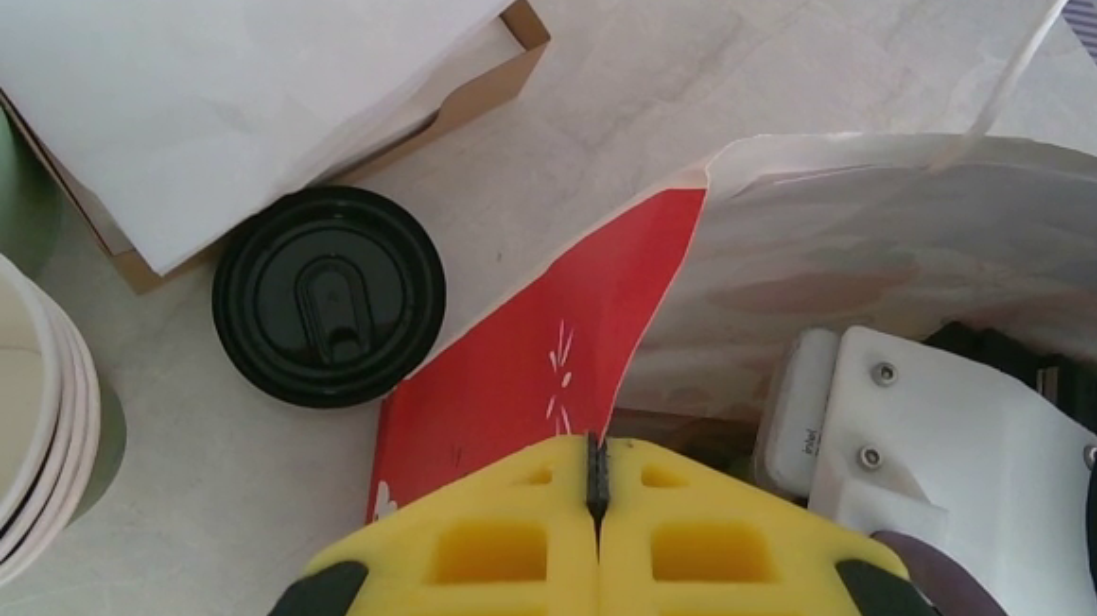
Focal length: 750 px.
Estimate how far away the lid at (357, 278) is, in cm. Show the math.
Real span ≈ 9.1 cm
Edges: (233, 362), (425, 234)
Apparent span = √((425 - 233)² + (362 - 234)²) = 231 px
Distance from the camera = focal length × real span / apparent span = 750 × 9.1 / 231 = 29.5 cm
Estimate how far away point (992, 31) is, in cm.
57.7
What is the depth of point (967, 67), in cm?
55.1
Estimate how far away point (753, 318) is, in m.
0.204
